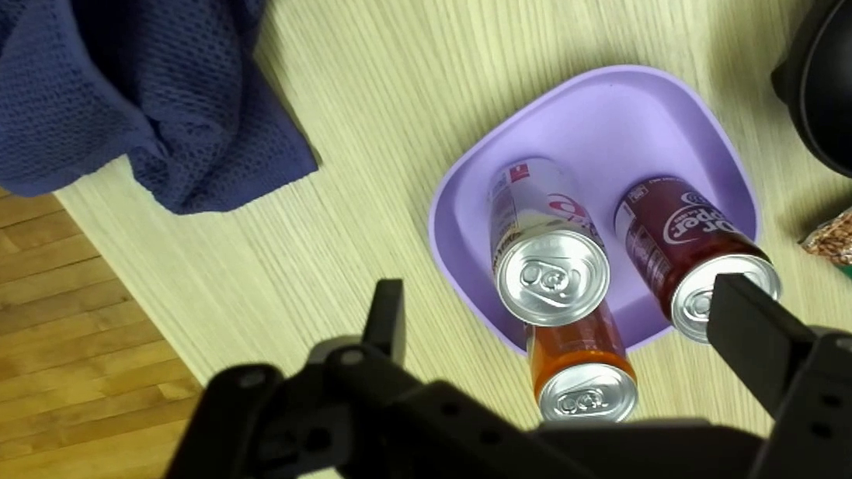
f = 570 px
Query: Turn this picture upside down. Is the red can at <685, 245> then on the left or right of the silver can at <551, 269>?
Result: left
Query: Which direction, left or right, would you tug the red can at <685, 245> to get it farther from the middle of the image?
Result: right
